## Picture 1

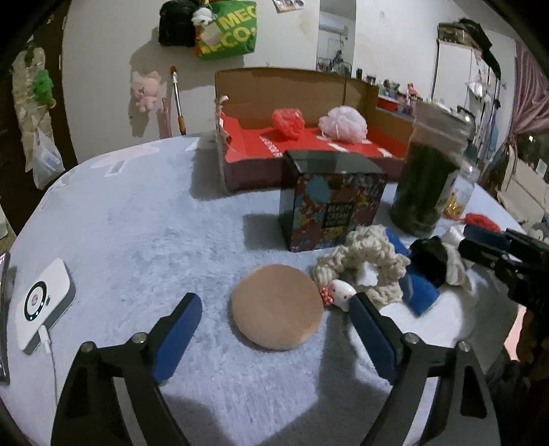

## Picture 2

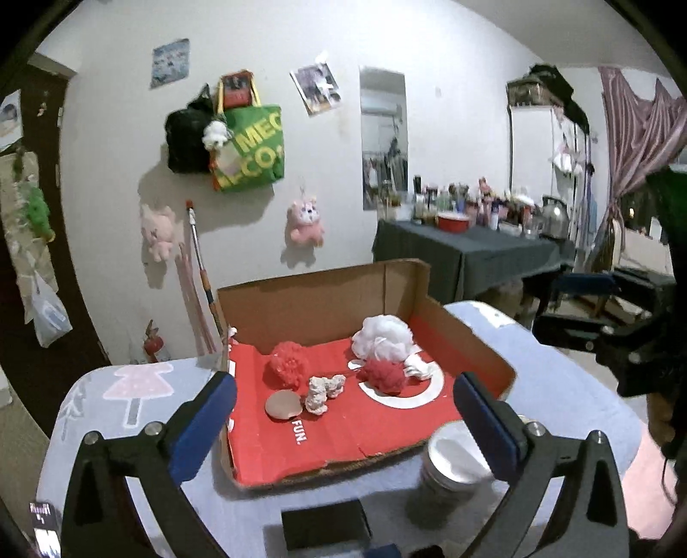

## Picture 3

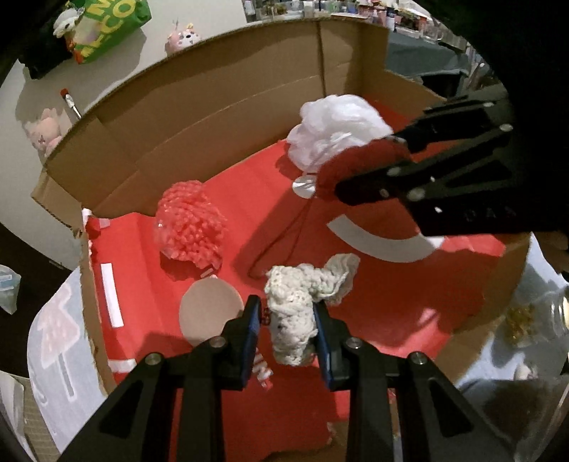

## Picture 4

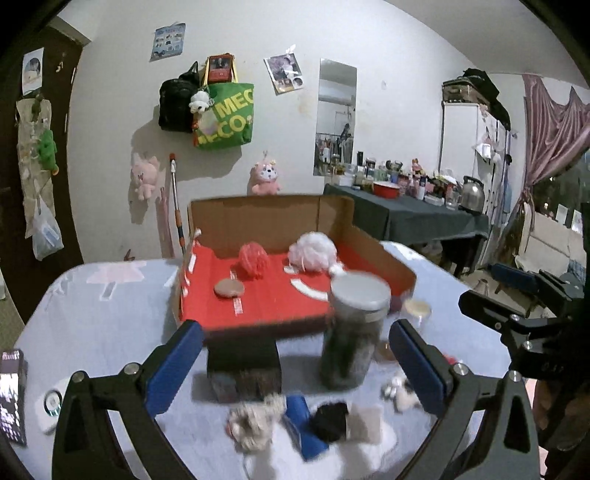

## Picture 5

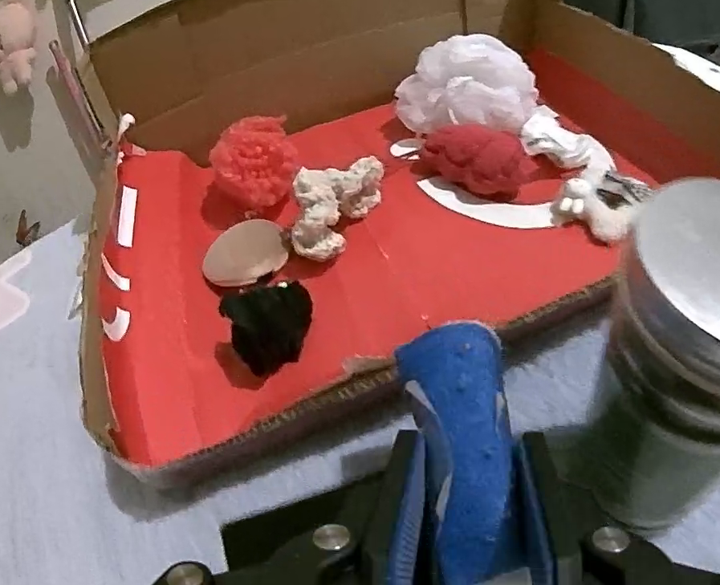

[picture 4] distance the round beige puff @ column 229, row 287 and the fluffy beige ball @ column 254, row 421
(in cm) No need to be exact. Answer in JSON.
{"result_cm": 25}
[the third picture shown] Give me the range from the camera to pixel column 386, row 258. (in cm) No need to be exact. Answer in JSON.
{"result_cm": 16}
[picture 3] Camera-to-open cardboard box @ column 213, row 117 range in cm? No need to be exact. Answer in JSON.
{"result_cm": 16}
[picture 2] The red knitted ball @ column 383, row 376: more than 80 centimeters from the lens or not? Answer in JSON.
{"result": false}
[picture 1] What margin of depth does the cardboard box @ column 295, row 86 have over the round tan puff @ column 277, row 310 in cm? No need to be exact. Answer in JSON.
{"result_cm": 24}
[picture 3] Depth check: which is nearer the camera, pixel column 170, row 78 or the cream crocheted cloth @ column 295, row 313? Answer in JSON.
{"result": "cream crocheted cloth @ column 295, row 313"}
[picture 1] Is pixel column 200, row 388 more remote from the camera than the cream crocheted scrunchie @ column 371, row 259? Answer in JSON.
{"result": false}
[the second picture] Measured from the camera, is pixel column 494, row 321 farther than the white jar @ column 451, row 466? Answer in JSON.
{"result": true}
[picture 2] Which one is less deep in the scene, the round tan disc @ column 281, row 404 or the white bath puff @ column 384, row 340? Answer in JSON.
{"result": "round tan disc"}
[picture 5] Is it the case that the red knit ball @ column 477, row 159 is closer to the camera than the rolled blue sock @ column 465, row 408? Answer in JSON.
{"result": false}
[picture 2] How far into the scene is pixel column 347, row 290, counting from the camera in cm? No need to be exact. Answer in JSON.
{"result_cm": 44}
